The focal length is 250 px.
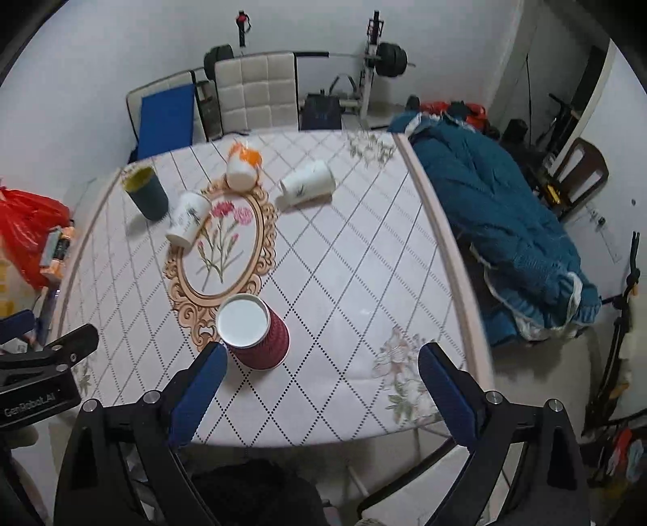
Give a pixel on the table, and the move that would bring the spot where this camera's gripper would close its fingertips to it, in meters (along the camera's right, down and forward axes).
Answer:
(364, 283), offset (0.068, -0.023, 0.267)

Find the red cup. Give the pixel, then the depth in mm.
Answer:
(257, 334), 248 mm

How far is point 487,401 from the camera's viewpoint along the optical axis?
69mm

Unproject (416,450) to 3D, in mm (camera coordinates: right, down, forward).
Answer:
(419, 769, 840)

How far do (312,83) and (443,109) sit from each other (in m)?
1.206

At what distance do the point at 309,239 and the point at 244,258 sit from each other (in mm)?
117

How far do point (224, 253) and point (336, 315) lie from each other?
0.719 ft

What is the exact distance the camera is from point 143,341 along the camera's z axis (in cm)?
33.0

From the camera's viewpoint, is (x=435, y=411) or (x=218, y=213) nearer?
(x=435, y=411)

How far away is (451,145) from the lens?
1.241 metres

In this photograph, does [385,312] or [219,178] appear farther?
[219,178]

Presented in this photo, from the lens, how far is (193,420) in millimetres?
79

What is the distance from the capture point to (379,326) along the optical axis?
14.38 inches

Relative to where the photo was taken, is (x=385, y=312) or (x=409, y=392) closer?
(x=409, y=392)

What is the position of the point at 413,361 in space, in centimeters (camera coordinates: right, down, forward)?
(13.8, 12.9, 34.0)

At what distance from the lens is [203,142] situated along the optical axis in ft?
3.490

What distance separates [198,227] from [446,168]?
129.1cm

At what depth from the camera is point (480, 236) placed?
0.952m

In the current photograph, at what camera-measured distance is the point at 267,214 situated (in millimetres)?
454
